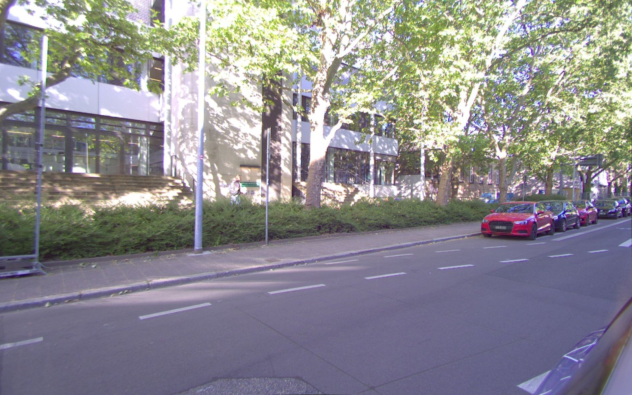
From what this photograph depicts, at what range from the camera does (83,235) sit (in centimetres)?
677

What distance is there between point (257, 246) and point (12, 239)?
502cm

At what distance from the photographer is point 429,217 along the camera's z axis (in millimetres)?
15077

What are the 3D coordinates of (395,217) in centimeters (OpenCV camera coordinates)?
(359, 96, 1406)

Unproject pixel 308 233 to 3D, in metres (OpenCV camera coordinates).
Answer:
(-0.11, 1.24, 10.54)

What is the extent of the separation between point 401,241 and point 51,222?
9251 millimetres

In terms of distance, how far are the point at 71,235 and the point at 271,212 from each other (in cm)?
528

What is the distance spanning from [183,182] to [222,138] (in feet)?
9.62

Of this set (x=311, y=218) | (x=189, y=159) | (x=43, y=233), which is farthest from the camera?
(x=189, y=159)

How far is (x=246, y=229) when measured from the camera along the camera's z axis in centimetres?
934

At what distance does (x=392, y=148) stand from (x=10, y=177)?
2980 cm

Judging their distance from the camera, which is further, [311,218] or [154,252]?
[311,218]

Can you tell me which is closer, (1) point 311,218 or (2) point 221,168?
(1) point 311,218

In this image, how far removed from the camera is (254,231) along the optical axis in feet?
30.2

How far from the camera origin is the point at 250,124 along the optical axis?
1810 cm

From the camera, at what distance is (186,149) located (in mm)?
16553

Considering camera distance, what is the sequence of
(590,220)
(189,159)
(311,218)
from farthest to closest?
(590,220)
(189,159)
(311,218)

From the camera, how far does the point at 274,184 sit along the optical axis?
1912 cm

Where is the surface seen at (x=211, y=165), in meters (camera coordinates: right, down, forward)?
(-5.13, -1.40, 16.68)

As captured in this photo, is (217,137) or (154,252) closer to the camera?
(154,252)

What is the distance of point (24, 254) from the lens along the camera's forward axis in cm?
577

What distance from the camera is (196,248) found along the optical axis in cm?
795

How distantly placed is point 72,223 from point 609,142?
44.1 meters
